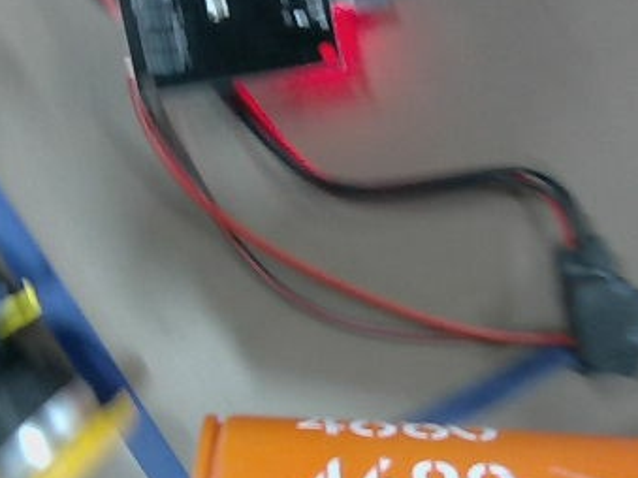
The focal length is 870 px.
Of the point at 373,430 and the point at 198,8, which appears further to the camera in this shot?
the point at 198,8

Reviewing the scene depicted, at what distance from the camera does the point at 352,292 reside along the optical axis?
25.5 centimetres

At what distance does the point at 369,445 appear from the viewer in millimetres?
132

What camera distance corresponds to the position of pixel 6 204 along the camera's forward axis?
0.814 ft

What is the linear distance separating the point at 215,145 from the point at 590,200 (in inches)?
4.33

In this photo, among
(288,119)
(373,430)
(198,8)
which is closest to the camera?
(373,430)

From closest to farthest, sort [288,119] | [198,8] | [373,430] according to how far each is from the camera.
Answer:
[373,430], [198,8], [288,119]

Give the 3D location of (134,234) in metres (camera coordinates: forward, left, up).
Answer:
(0.250, 0.052, 0.001)

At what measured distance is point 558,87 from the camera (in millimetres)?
247

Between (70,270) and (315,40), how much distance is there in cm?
9.5

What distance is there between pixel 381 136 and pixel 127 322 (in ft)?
0.30

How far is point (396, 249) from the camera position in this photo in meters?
0.25

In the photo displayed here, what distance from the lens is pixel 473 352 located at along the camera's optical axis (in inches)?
10.18

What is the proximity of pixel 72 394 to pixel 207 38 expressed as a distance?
10.7 centimetres

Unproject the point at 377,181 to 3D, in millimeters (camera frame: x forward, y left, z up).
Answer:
(250, -17, 17)

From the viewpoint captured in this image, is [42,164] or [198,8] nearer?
[198,8]

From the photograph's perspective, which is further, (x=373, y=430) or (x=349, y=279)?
(x=349, y=279)

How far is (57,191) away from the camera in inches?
9.75

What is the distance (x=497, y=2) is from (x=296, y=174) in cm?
7.5

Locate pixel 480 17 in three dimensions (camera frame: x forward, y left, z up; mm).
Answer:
(244, -46, 62)

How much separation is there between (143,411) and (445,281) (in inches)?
3.80

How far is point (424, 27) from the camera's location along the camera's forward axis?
24.4cm

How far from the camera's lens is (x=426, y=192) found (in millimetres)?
251
